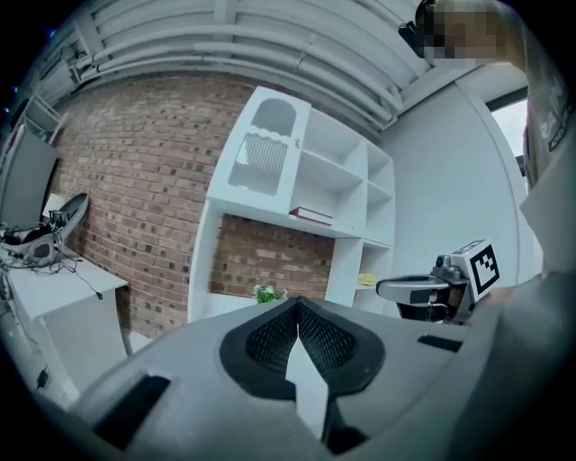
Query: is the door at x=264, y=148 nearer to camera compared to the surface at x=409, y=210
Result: yes
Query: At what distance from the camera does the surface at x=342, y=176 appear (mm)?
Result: That's 686 millimetres.
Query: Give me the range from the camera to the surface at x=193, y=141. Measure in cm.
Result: 66.2 centimetres, roughly.
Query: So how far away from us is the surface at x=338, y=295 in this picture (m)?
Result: About 0.691 metres.
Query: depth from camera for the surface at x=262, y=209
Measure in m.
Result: 0.474 metres or so.
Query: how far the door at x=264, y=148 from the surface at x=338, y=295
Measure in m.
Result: Straight line: 0.811 metres.
